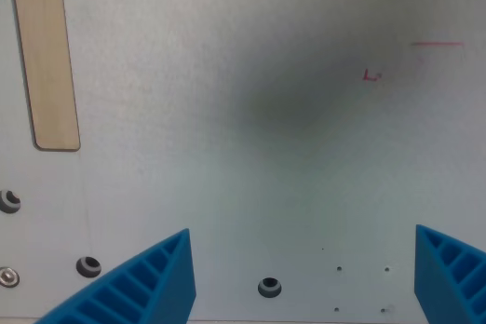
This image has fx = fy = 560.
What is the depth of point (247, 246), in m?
0.414
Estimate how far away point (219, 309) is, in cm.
43.0
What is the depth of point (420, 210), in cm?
40.5
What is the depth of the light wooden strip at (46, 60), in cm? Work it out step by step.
Actual span ≈ 3.0 cm
Edges: (22, 63), (69, 58)
Span in the image = √((69 − 22)² + (63 − 58)²) = 47 px
Distance from the camera = focal length × actual span ÷ span in the image = 560 × 3.0 ÷ 47 = 35.7 cm
